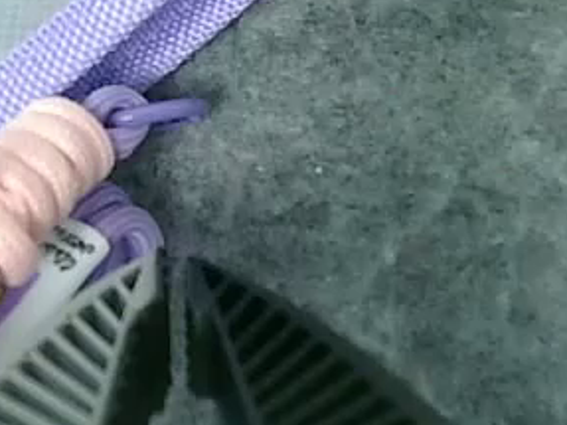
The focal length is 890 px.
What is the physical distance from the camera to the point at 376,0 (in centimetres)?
16.4

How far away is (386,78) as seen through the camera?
161 mm

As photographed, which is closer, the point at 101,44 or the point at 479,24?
the point at 101,44

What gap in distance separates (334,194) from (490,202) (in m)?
0.027

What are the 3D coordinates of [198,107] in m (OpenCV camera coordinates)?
(-0.015, -0.018, 0.155)

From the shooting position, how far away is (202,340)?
0.389 ft

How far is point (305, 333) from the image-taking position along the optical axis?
0.373 ft

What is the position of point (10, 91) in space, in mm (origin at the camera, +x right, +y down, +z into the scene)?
(-43, -19, 138)

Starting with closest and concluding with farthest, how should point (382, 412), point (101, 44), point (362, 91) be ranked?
point (382, 412), point (101, 44), point (362, 91)

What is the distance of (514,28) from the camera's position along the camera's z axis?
0.533 ft

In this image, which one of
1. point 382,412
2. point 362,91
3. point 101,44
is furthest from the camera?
point 362,91

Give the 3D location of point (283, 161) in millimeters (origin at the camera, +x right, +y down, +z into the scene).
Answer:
(0, -9, 159)

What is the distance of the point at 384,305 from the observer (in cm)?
15.4

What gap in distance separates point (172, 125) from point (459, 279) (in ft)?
0.186

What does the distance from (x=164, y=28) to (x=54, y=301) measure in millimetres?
51

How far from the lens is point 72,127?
5.35 inches

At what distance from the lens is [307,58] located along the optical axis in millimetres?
162

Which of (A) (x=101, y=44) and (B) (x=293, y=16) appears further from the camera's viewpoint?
(B) (x=293, y=16)

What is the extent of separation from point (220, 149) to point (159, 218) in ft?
0.054

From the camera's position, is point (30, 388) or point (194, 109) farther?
point (194, 109)

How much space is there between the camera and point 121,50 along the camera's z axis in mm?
150

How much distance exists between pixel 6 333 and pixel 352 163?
6.6 cm
